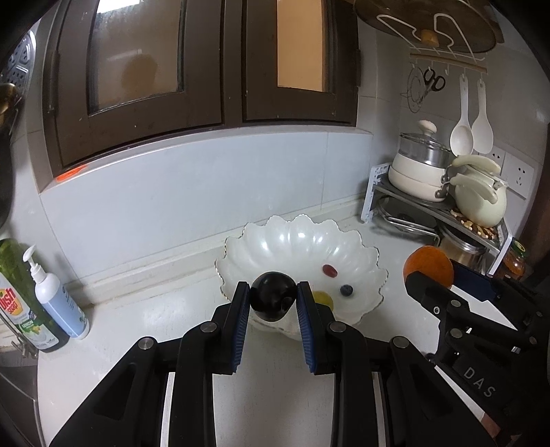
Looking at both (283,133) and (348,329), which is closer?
(348,329)

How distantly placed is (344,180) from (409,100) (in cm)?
33.0

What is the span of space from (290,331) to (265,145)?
318 millimetres

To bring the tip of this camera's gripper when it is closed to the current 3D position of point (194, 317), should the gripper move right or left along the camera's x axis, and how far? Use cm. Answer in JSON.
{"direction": "left", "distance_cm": 13.3}

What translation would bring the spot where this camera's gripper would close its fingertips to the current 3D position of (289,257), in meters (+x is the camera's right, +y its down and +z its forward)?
(0.035, 0.017, 0.310)

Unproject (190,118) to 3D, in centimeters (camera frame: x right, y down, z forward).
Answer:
(-15.5, -21.6, 33.7)

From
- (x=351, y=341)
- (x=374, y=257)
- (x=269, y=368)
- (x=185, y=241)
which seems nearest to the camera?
(x=351, y=341)

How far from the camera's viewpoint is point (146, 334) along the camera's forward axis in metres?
0.28

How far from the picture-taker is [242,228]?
17.49 inches

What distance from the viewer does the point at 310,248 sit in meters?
0.45

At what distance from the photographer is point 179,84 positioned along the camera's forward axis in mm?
295

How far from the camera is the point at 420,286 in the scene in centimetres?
11.2

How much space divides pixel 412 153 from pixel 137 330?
0.68m

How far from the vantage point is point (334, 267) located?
0.41 metres

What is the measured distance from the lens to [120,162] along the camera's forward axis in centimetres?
25.4

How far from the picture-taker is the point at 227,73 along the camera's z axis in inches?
12.61

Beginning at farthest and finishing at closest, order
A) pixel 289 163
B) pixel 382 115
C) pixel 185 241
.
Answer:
pixel 382 115, pixel 289 163, pixel 185 241

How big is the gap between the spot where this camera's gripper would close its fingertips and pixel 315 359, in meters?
0.07

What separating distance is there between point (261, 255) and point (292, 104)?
0.35 metres

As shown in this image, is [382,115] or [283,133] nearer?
[283,133]

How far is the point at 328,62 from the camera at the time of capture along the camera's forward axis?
421 mm

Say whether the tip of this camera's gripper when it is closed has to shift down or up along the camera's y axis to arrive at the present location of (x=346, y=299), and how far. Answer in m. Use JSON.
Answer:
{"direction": "down", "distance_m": 0.081}

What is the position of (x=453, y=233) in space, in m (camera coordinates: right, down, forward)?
(0.424, 0.001, 0.363)

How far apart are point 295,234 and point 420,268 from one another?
1.106 ft

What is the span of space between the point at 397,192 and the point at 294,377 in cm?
45.8

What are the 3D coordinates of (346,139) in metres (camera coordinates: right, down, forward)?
(0.183, -0.233, 0.470)

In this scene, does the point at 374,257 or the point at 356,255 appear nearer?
the point at 374,257
